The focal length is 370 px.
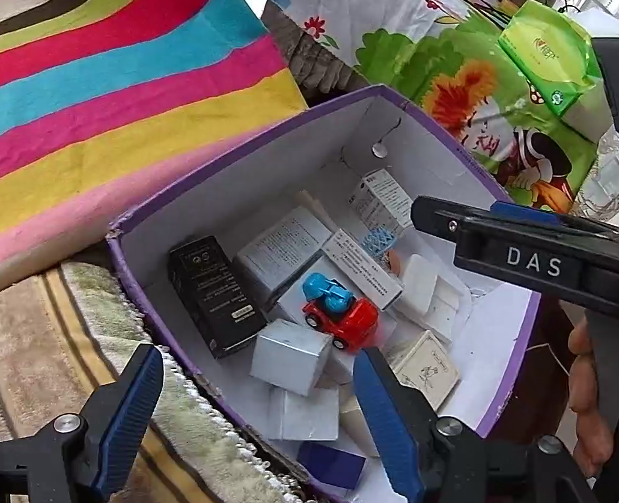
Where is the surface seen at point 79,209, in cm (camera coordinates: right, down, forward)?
(-12.8, -2.4, 17.8)

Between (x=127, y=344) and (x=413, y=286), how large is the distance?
0.890 feet

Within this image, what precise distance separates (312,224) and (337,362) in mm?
120

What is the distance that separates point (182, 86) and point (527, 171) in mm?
353

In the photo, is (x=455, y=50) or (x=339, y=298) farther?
(x=455, y=50)

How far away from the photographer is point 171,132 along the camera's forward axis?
0.232m

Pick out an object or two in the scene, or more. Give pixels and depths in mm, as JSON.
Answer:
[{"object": "black box", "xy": [215, 297], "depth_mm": 254}, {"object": "striped blanket", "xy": [21, 66], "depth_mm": 217}, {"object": "white square box", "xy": [290, 357], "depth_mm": 235}, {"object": "purple-rimmed white box", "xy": [238, 162], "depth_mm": 241}]

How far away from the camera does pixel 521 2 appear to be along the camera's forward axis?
2.838 ft

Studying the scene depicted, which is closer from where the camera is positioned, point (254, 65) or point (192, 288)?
point (192, 288)

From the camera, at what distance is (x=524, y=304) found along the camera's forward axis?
0.948 feet

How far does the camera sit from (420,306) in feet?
1.096

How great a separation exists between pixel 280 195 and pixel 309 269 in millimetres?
94

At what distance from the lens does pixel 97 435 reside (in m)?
0.065

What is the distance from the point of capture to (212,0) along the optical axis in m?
0.283

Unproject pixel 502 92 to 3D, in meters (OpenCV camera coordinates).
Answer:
(0.205, -0.161, 0.321)

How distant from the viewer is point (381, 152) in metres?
0.395

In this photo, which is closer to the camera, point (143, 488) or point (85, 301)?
point (143, 488)

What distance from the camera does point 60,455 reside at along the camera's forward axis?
0.181 feet
